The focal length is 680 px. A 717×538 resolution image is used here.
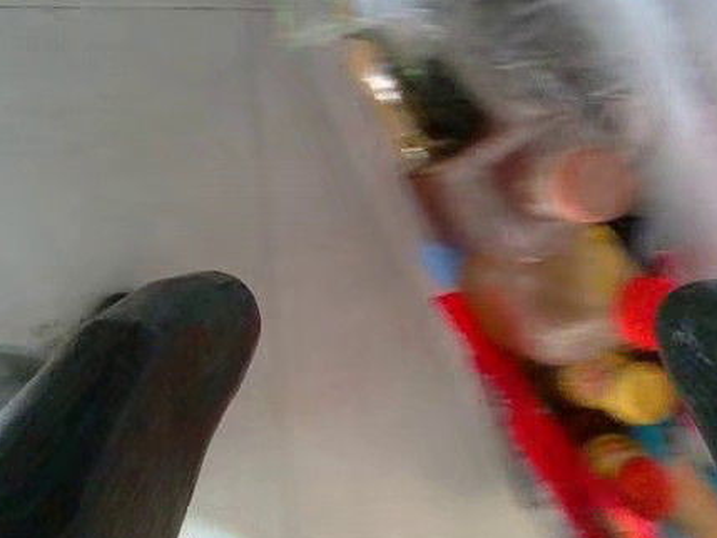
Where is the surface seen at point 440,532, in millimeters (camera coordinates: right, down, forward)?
(79, 252, 665)

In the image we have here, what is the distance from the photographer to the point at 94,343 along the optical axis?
0.073 metres

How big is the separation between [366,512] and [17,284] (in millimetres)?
373

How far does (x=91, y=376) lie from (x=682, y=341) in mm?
76

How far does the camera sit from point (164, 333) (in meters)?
0.076

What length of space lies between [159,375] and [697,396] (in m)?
0.069

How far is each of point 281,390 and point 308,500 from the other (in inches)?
4.16

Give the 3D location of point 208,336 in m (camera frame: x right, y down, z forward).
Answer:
(-0.019, 0.008, 0.087)

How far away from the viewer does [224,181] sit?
24.71 inches

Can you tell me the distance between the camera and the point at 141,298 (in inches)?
3.39

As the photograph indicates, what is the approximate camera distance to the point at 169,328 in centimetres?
7.7

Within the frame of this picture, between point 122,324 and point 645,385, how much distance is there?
35.8 cm

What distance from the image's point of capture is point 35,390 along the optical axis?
0.221ft

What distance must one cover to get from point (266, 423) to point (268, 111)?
0.288 metres

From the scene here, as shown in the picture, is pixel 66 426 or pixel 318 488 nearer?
pixel 66 426

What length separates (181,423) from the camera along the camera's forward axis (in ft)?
0.260

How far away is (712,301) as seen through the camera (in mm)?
87

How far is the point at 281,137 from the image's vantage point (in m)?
0.635

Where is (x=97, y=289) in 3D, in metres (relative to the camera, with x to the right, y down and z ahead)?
(-0.227, 0.017, 0.611)

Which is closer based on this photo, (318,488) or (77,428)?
(77,428)
